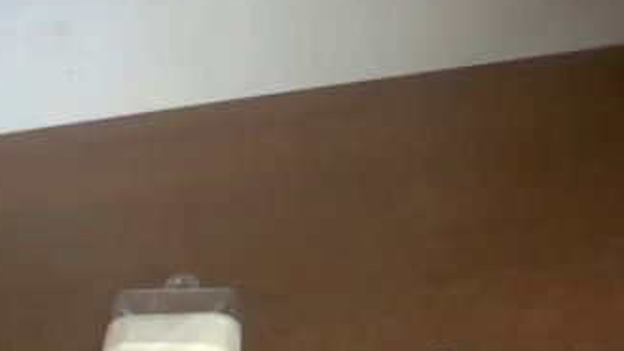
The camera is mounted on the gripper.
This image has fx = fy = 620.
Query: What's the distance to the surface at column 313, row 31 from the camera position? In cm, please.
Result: 61.4 centimeters.
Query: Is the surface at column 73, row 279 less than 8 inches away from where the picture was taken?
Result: nope
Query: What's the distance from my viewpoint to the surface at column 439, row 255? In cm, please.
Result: Somewhere near 40.3 centimeters.
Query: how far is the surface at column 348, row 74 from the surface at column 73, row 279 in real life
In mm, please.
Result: 364 millimeters
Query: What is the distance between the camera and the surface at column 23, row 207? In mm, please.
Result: The camera is 469 millimeters from the surface at column 23, row 207.
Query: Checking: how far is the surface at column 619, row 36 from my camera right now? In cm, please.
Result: Around 70.3 centimeters.
